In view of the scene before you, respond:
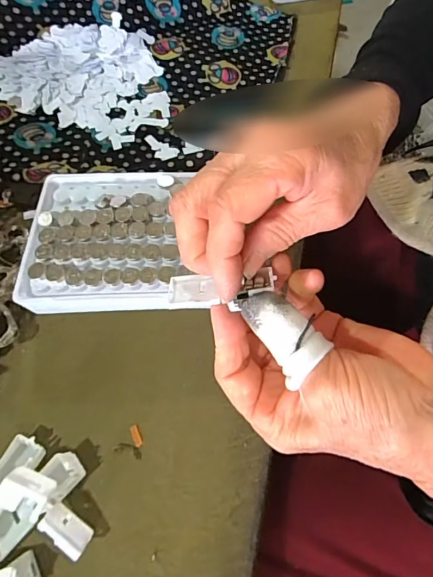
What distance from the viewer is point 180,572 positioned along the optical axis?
26.2cm

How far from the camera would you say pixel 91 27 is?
1.204 feet

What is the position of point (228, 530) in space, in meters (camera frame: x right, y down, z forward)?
(0.012, 0.128, 0.263)

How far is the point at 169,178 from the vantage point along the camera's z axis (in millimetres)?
298

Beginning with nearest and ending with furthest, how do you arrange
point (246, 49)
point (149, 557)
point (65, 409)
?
point (149, 557) < point (65, 409) < point (246, 49)

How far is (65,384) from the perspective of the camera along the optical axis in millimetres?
300

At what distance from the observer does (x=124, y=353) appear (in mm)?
299

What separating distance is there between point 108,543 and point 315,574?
13.8 cm

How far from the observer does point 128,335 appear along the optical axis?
0.299 metres

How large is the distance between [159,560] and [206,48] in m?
0.385

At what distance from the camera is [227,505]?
0.267 meters

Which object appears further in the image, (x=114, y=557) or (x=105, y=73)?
(x=105, y=73)

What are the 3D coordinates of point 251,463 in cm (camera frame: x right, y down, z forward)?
(2.5, 9.8, 27.1)

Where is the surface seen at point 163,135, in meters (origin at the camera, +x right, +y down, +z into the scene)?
(-0.043, -0.136, 0.345)

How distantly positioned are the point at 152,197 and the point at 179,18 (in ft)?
0.693

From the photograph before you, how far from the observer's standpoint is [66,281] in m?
0.281

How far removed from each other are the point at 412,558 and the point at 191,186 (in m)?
0.291

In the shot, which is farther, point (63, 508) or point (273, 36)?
point (273, 36)

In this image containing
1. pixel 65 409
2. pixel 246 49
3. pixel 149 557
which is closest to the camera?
pixel 149 557

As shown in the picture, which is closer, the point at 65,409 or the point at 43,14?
the point at 65,409

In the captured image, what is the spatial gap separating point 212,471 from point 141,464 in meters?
0.042

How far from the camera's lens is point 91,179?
1.011 ft

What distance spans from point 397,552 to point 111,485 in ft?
0.639
